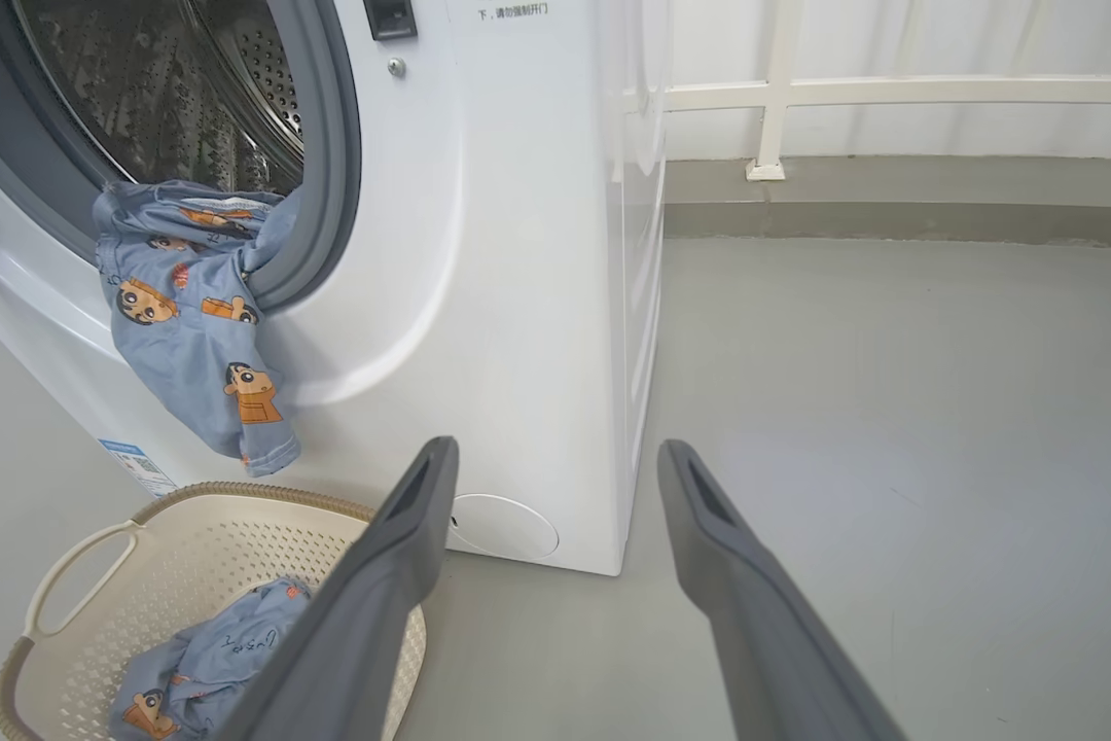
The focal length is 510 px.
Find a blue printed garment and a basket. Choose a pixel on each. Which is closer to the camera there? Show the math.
Blue printed garment: pixel (192, 235), depth ≈ 37.2 cm
Basket: pixel (224, 536), depth ≈ 48.8 cm
Comparison: 37.2 < 48.8
Closer to the camera: blue printed garment
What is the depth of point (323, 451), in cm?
43.2
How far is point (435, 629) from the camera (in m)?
0.469
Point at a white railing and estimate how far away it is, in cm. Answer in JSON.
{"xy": [777, 94], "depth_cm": 82.8}
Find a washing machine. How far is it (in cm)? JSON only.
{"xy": [453, 116], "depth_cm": 23.2}
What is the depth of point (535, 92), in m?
0.207
